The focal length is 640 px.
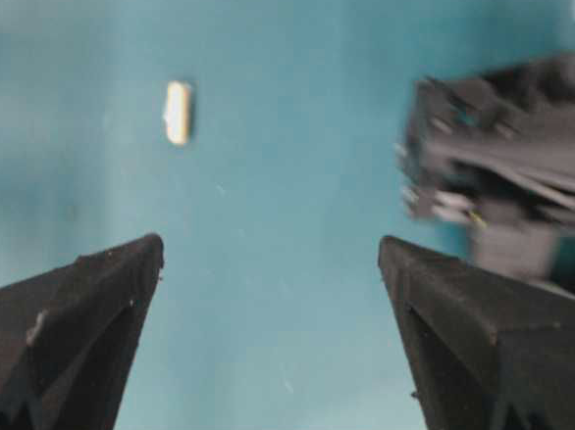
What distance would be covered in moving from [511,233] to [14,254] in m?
0.224

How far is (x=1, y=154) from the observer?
29.6cm

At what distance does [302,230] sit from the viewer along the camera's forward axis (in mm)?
304

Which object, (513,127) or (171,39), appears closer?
(513,127)

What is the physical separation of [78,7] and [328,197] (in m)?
0.144

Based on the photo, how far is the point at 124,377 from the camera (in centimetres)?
12.9

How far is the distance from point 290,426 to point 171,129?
0.157 m

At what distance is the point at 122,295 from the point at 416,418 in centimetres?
23.2

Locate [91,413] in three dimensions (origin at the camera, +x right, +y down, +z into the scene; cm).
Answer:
(-3.6, 3.7, 11.6)

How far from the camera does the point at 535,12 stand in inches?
11.54

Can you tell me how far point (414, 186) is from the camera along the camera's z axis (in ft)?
0.818

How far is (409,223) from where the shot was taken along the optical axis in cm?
30.4

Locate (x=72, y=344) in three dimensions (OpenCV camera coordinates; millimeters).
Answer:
(-34, 21, 101)

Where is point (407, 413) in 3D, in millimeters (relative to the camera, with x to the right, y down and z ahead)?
(60, 99, 317)

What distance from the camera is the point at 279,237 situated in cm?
30.4

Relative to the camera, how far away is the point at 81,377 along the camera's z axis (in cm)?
12.1

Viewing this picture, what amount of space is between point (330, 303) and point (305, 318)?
0.047 feet

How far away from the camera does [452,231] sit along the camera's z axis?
0.305 metres

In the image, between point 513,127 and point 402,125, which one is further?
point 402,125

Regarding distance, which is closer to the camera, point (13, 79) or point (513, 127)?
point (513, 127)

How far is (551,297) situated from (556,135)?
0.436ft
